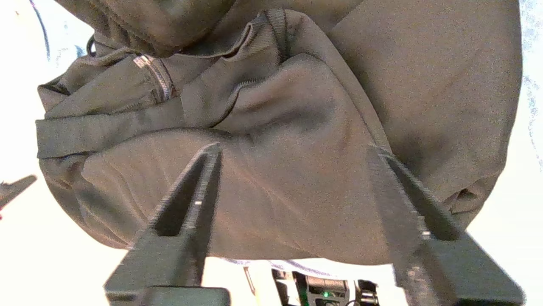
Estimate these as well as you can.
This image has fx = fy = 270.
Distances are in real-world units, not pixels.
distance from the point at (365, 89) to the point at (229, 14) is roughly 16.1 cm
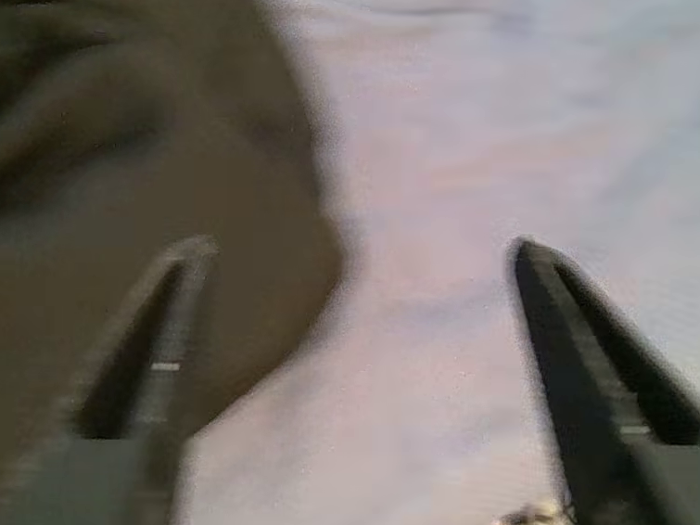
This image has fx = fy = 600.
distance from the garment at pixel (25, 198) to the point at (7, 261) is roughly 3.0 cm
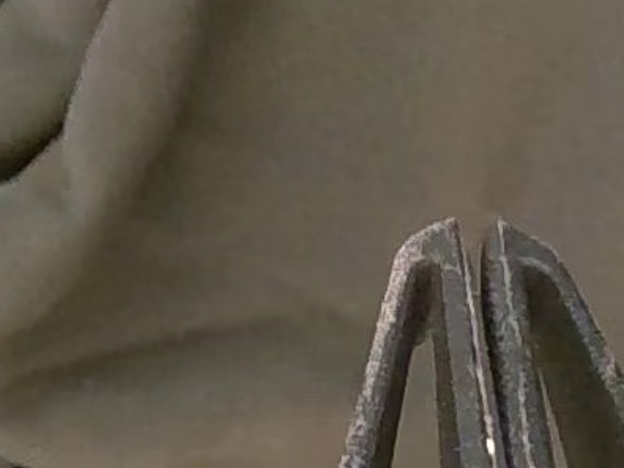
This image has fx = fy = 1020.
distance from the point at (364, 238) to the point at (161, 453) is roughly 7.1 cm
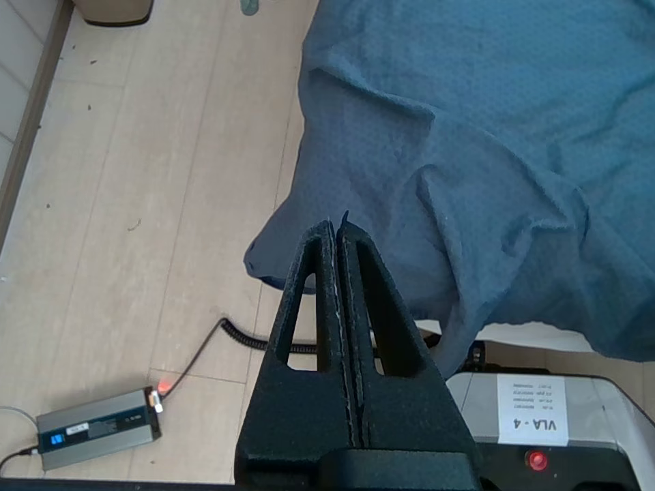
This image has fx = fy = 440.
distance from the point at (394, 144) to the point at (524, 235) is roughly 13.6 cm
